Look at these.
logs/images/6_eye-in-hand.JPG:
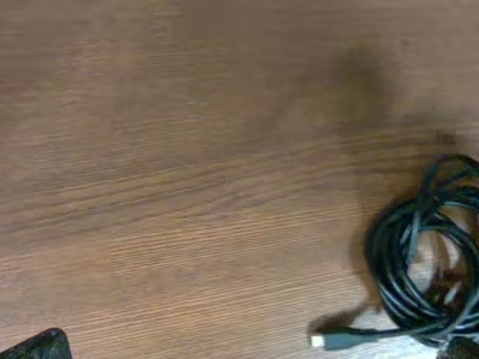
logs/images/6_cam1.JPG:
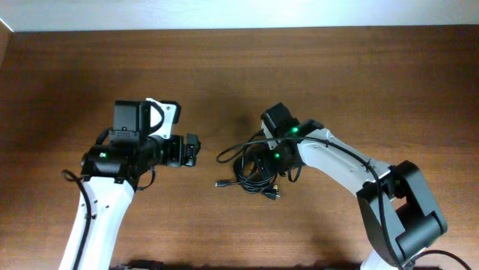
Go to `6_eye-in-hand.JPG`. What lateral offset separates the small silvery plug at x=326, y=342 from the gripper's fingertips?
right by 1.8 inches
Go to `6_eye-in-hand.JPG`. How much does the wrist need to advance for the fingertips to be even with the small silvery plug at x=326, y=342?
5.6 inches
